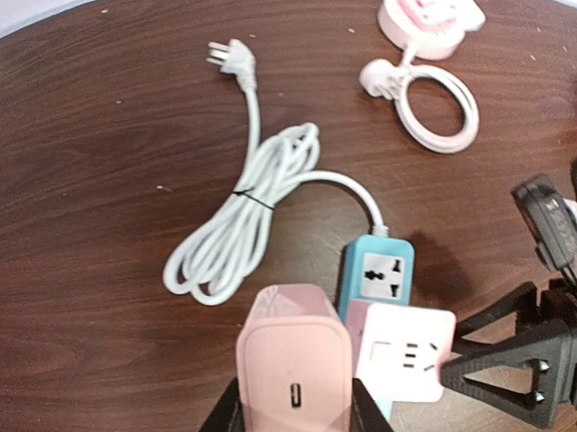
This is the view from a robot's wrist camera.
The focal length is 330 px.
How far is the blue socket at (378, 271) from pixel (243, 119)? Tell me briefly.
Best guess: 0.183 m.

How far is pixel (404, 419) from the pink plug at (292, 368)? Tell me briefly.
Best guess: 0.253 m.

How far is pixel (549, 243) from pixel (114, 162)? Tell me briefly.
Best guess: 0.348 m.

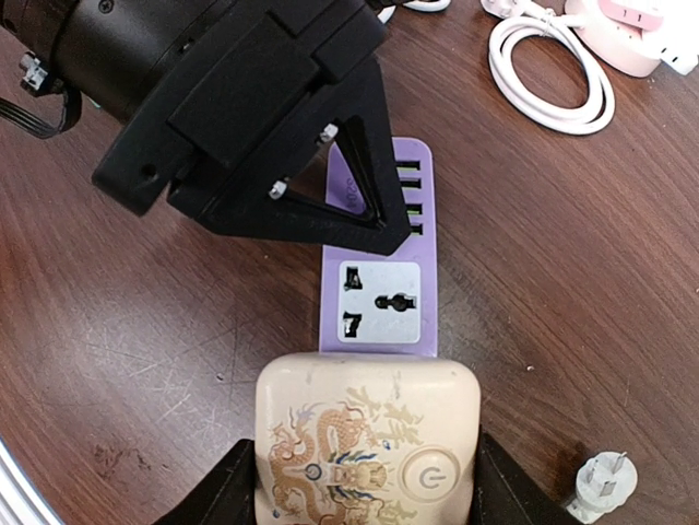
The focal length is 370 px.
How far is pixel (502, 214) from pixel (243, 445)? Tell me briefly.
Best guess: 0.175 m.

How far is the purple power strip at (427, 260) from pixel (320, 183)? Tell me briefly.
Best guess: 0.076 m.

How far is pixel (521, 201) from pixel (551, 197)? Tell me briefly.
Best guess: 0.022 m.

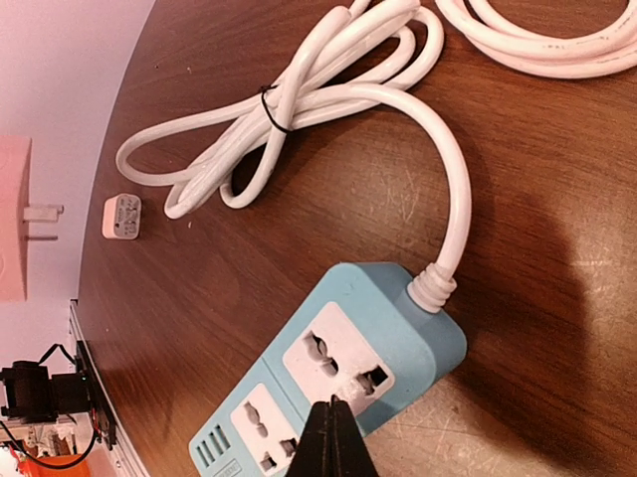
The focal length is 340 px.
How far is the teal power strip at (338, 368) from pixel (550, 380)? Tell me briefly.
Best guess: 0.071 m.

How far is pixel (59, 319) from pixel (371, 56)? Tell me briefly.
Best guess: 0.709 m.

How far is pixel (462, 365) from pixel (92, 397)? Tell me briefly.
Best guess: 0.504 m.

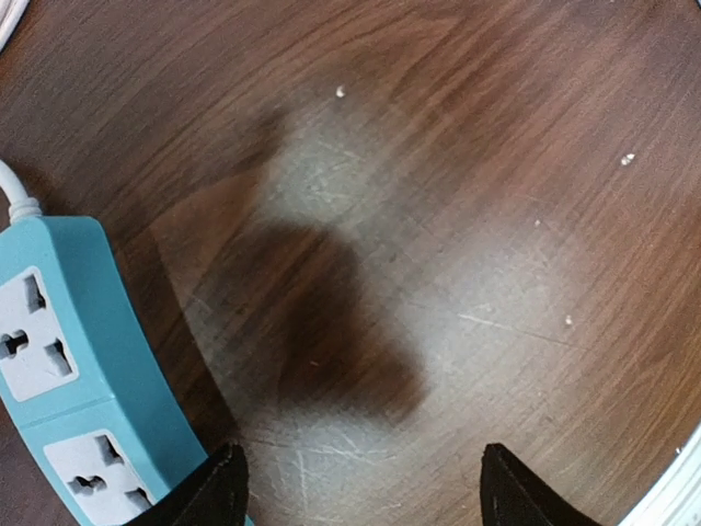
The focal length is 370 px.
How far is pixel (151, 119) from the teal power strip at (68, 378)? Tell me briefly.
Best guess: 0.085 m.

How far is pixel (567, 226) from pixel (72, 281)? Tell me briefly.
Best guess: 0.166 m.

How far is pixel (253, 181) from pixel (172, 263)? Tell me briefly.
Best guess: 0.037 m.

